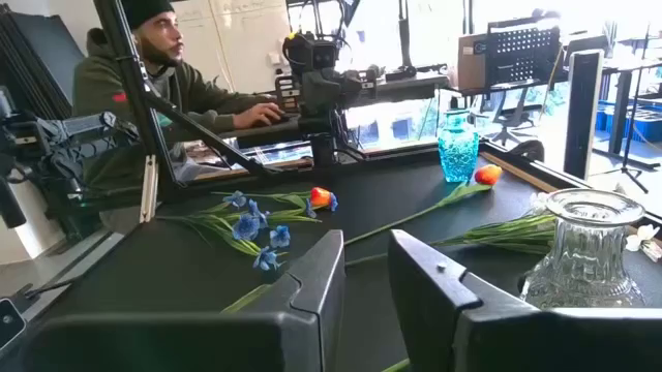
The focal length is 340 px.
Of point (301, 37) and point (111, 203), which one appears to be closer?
point (301, 37)

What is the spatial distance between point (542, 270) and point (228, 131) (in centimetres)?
110.3

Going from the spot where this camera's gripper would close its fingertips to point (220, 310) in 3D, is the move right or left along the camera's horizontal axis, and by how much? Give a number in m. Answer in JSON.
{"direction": "left", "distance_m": 0.138}

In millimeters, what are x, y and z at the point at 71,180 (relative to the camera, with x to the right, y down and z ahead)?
(-590, -12, 739)

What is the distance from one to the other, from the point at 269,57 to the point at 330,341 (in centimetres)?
347.1

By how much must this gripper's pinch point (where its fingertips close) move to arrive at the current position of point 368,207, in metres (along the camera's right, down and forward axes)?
(0.044, 0.018, 0.464)

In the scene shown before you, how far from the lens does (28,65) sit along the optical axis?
2.306 metres

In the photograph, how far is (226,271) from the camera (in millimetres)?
442

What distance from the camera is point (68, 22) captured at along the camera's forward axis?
2.765 meters

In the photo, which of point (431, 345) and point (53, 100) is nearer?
point (431, 345)

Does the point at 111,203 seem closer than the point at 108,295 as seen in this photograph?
No

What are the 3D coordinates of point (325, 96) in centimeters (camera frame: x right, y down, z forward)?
(-1.9, -14.5, 54.6)

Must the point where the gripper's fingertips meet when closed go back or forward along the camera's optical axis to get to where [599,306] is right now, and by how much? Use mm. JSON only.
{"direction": "forward", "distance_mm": 100}

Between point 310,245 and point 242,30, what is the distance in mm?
3231

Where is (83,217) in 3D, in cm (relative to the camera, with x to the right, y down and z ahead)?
(-58.2, 7.3, 76.2)

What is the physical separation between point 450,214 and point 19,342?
55.4 cm

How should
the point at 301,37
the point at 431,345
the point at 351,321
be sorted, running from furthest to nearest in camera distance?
the point at 301,37
the point at 351,321
the point at 431,345

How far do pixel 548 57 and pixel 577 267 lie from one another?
273.5 centimetres

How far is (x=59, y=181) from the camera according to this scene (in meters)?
0.728

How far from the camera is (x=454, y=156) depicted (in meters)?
0.599

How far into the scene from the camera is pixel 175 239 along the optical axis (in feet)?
1.834

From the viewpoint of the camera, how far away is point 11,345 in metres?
0.358

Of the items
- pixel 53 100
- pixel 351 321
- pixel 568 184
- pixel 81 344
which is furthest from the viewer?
pixel 53 100

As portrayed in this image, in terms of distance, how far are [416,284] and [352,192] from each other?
0.568 metres

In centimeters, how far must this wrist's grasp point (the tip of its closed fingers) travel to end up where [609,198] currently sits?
19.5

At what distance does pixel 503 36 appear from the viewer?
2239 mm

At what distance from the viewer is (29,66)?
230.9 cm
